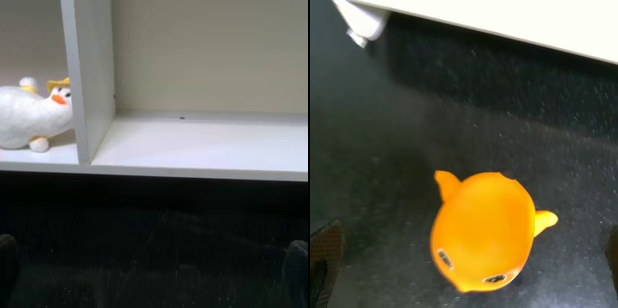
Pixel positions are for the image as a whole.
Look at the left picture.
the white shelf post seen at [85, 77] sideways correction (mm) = 77 to the left
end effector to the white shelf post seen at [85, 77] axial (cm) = 23.3
